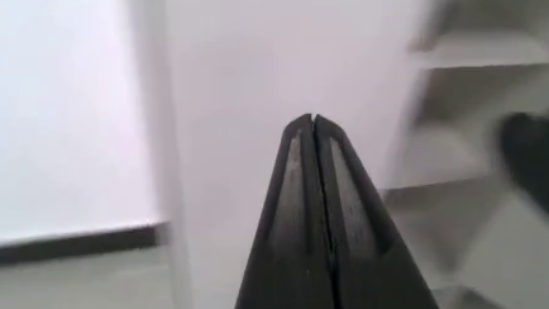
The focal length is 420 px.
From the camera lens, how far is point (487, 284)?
1.891 ft

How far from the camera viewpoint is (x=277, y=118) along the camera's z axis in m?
0.352

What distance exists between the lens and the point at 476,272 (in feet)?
1.900

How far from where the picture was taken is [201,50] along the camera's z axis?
0.300 m

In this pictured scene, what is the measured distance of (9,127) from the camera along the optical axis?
0.545 metres

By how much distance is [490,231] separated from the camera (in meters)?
0.543

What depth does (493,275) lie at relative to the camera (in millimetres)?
565
